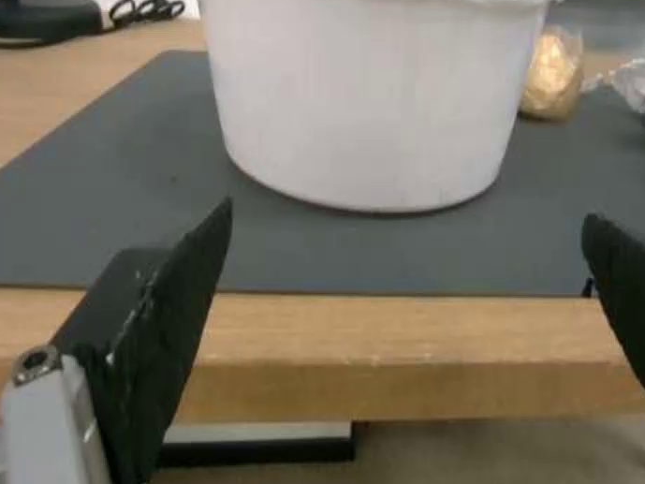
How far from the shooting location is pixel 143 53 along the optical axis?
21.81 inches

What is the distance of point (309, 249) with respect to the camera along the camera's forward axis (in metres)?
0.24

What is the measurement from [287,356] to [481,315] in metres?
0.09

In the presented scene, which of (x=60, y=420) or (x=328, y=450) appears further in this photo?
(x=328, y=450)

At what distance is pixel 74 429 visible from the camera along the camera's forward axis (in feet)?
0.23

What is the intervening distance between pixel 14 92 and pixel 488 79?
0.40 meters

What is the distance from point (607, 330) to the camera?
0.20m

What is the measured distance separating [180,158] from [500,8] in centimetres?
21.3

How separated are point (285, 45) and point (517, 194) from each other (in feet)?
0.58

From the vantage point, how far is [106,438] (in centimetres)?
8.2

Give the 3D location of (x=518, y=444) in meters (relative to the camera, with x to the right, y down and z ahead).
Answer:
(0.507, 0.393, 1.135)

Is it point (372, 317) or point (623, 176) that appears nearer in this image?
point (372, 317)

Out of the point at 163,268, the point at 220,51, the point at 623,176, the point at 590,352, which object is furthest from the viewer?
the point at 623,176

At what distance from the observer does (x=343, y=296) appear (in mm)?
216

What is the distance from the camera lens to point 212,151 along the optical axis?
1.083ft

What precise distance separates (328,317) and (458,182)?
11.7 centimetres

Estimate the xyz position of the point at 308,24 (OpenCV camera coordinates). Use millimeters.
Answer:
(-6, -77, 216)

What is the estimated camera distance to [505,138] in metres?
0.28

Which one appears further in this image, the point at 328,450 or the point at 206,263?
the point at 328,450

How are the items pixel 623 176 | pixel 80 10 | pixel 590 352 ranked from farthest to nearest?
1. pixel 80 10
2. pixel 623 176
3. pixel 590 352

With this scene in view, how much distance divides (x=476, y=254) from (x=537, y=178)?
0.380ft

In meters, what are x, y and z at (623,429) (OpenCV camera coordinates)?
(0.828, 0.389, 1.173)

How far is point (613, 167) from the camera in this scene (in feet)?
1.13
